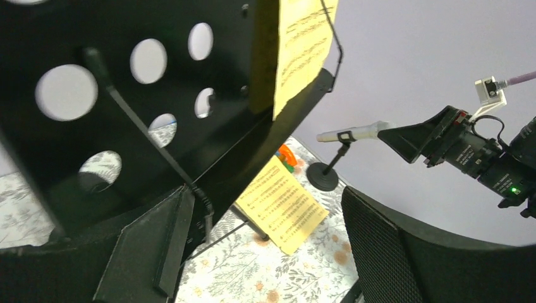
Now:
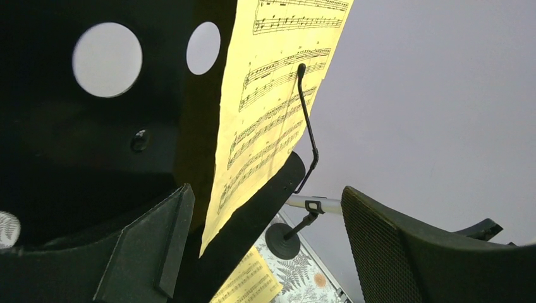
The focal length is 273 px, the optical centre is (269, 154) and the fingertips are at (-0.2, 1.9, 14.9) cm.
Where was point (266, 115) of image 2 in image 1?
[301, 20]
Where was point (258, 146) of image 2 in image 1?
[299, 47]
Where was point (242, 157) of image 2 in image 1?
[290, 51]
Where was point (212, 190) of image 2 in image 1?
[276, 71]
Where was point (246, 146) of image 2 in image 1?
[291, 41]
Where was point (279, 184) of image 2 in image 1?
[316, 87]
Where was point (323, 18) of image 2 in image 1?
out of view
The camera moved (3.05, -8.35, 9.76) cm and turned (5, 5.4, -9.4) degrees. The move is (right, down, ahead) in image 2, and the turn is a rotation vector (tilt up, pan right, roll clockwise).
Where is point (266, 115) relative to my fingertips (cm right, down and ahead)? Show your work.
In image 1: (301, 20)
Lens distortion: small
Corrected for the turn = (301, 20) rotated by (-5, -5.4, 9.4) degrees = (293, 54)
Shift in y = 54 − 115 = -61 px
Pixels from centre = 54 − 154 = -100 px
Depth = (focal length × move down − pixels from centre × move ahead) ÷ shift = (273 × (-8.35) − (-100) × 9.76) ÷ (-61) = (-2279.55 − (-976)) ÷ (-61) = -1303.55 ÷ (-61) = 21.4 cm
Right of the camera = (x − centre x) × depth ÷ focal length = (266 − 269) × 21.4 ÷ 273 = -0.2 cm
Down from the camera = (y − centre y) × depth ÷ focal length = (115 − 154) × 21.4 ÷ 273 = -3.1 cm
Offset = (right, down, depth) − fingertips = (-0.2, -3.1, 21.4) − (-0.2, 1.9, 14.9) = (0.0, -5.0, 6.5) cm
Between the fingers? no
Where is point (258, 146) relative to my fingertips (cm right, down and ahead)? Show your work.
In image 1: (299, 47)
Lens distortion: small
Corrected for the turn = (299, 47) rotated by (-5, -5.4, 9.4) degrees = (287, 78)
Shift in y = 78 − 146 = -68 px
Pixels from centre = 78 − 154 = -76 px
Depth = (focal length × move down − pixels from centre × move ahead) ÷ shift = (273 × (-8.35) − (-76) × 9.76) ÷ (-68) = (-2279.55 − (-741.76)) ÷ (-68) = -1537.79 ÷ (-68) = 22.6 cm
Right of the camera = (x − centre x) × depth ÷ focal length = (258 − 269) × 22.6 ÷ 273 = -0.9 cm
Down from the camera = (y − centre y) × depth ÷ focal length = (146 − 154) × 22.6 ÷ 273 = -0.7 cm
Offset = (right, down, depth) − fingertips = (-0.9, -0.7, 22.6) − (-0.2, 1.9, 14.9) = (-0.7, -2.6, 7.7) cm
Between the fingers? no
